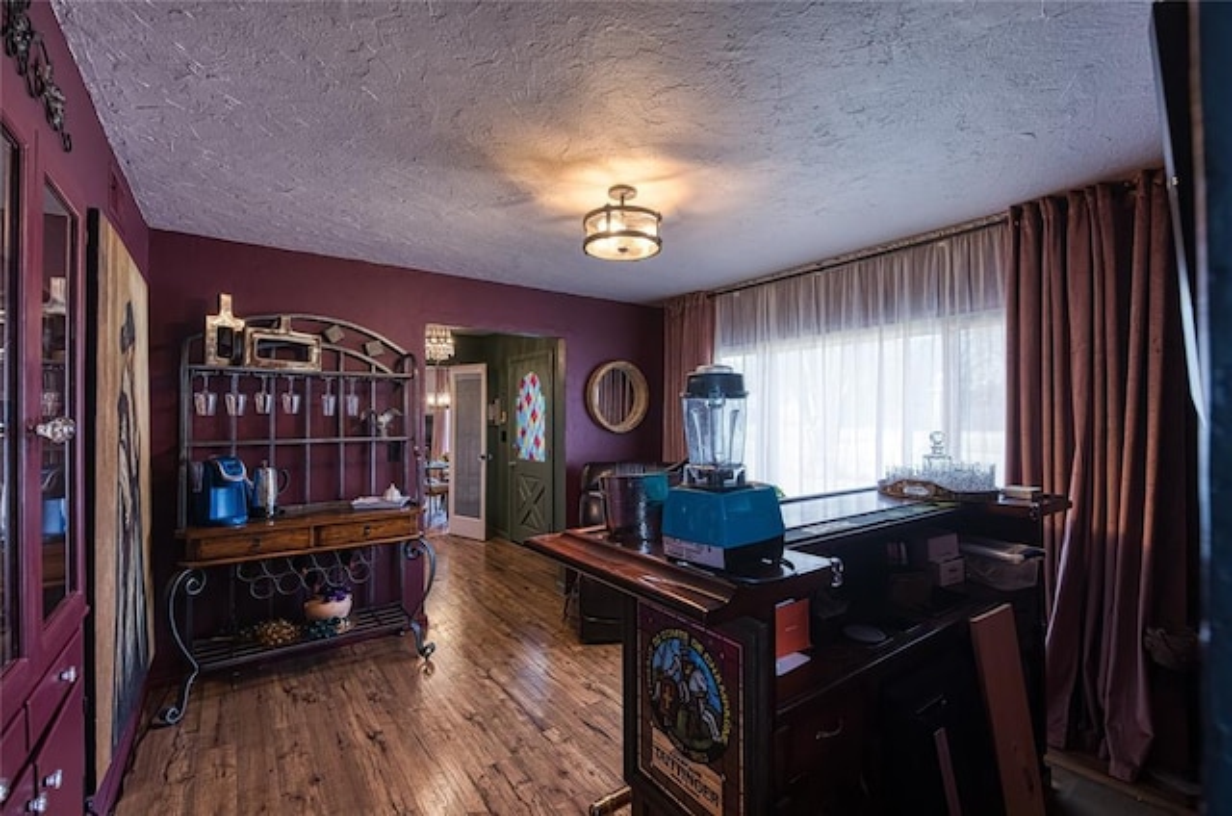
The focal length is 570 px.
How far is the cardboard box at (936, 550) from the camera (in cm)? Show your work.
Edges: (908, 553), (959, 546)
Actual size: about 18.8 cm
Size in pixels = sqrt((959 - 908)^2 + (553 - 546)^2) = 51 px
Distance = focal length * actual size / size in pixels = 570 * 18.8 / 51 = 210.1 cm
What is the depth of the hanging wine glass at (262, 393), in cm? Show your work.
Edges: (263, 375), (263, 415)
Actual size: about 22.5 cm
Size in pixels = 415 - 375 = 40 px
Distance = focal length * actual size / size in pixels = 570 * 22.5 / 40 = 320.6 cm
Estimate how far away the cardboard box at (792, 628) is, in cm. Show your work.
Edges: (792, 600), (794, 654)
Actual size: about 15.6 cm
Size in pixels = sqrt((794 - 792)^2 + (654 - 600)^2) = 54 px
Distance = focal length * actual size / size in pixels = 570 * 15.6 / 54 = 164.7 cm
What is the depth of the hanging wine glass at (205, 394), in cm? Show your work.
Edges: (204, 372), (206, 417)
Actual size: about 23.3 cm
Size in pixels = sqrt((206 - 204)^2 + (417 - 372)^2) = 45 px
Distance = focal length * actual size / size in pixels = 570 * 23.3 / 45 = 295.1 cm
